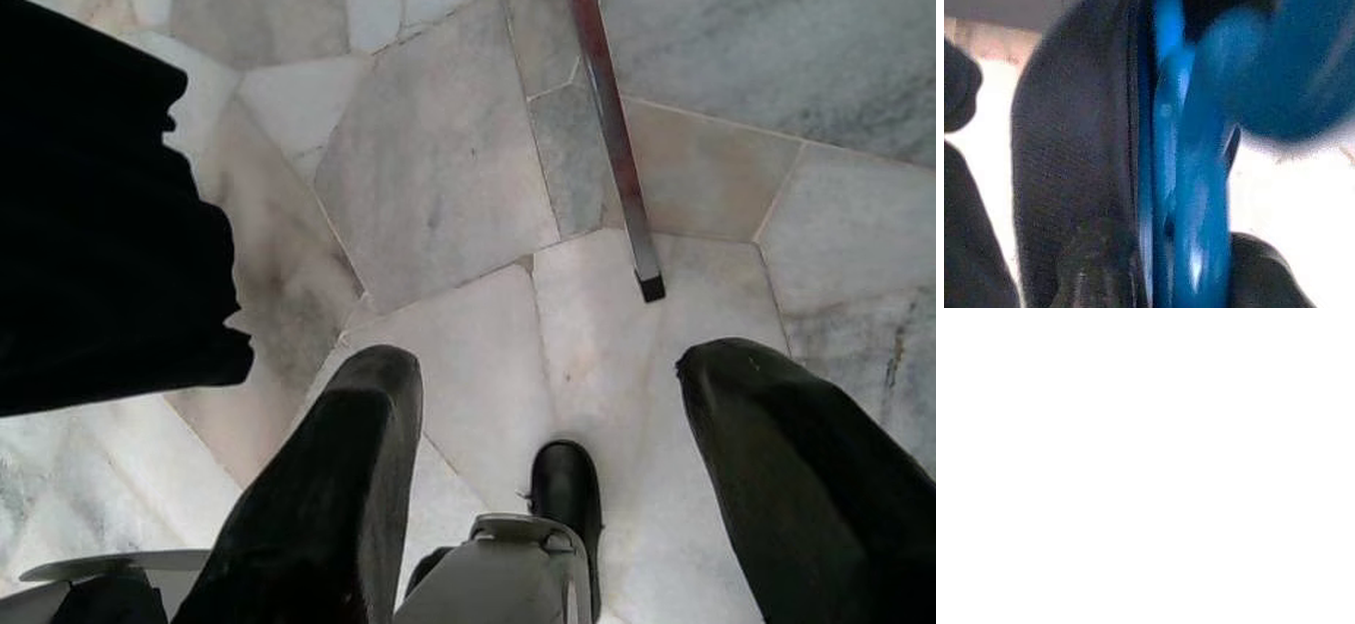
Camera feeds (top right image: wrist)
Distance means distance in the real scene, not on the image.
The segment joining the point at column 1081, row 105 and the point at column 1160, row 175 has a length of 3.0 centimeters.
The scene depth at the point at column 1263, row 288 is 6.9 centimeters.
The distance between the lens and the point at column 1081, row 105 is 10.8 centimeters.
